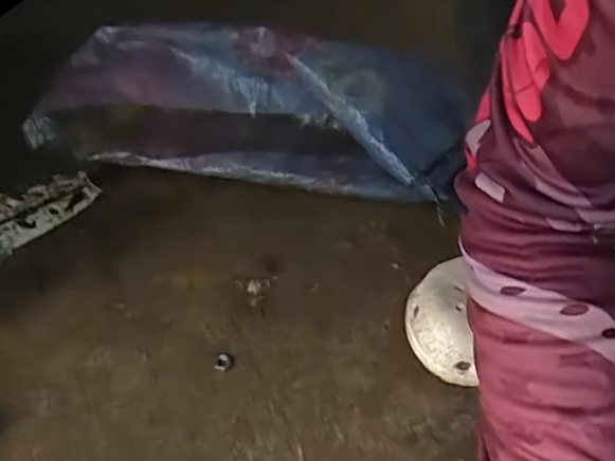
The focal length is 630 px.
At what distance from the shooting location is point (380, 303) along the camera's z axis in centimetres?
54.5

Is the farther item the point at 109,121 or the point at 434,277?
the point at 109,121

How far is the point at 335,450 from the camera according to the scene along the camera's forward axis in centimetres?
43.9

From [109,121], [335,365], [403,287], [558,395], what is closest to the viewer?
[558,395]

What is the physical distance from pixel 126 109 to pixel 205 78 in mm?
88

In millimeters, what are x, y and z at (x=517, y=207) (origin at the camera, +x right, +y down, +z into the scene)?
(106, -12, 321)

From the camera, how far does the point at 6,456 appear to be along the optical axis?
1.402 feet

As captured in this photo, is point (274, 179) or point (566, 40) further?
point (274, 179)

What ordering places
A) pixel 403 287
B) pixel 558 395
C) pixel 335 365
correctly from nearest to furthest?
1. pixel 558 395
2. pixel 335 365
3. pixel 403 287

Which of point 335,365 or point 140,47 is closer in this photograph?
point 335,365

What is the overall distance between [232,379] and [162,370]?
5.4cm

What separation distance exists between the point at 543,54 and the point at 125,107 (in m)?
0.460

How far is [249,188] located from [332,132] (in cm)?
14.0

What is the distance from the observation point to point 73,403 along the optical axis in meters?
0.464

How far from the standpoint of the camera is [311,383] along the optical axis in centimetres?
48.1

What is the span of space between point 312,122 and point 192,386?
339 millimetres

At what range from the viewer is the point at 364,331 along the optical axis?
514mm

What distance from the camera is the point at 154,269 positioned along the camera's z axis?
0.566 metres

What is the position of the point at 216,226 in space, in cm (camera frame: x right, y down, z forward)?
(-8.7, -0.4, 60.2)

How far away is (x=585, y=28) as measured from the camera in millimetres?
257

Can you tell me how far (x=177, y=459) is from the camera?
0.426 meters

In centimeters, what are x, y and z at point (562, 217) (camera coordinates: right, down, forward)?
(12.8, -0.7, 31.7)

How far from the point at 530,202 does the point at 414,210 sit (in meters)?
0.313
